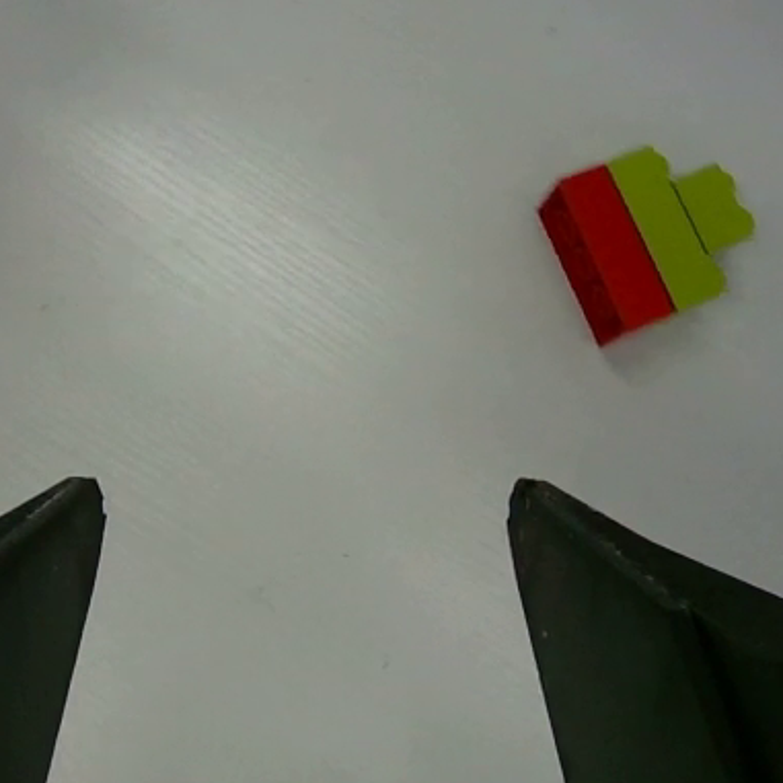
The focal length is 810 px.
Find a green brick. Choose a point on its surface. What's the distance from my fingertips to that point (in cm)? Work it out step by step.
Where the fingertips would meet: pixel (301, 496), depth ≈ 14.9 cm
Green brick: pixel (693, 278), depth ≈ 29.3 cm
Forward = object depth − fingertip depth = 29.3 − 14.9 = 14.4 cm
Right of the fingertips ≈ 14.3 cm
Down from the fingertips ≈ -5.9 cm
Straight-line distance = √(forward² + right² + down²) = √(14.4² + 14.3² + (-5.9)²) = 21.1 cm
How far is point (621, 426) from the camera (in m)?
0.317
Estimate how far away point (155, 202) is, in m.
0.335
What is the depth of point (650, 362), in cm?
32.1
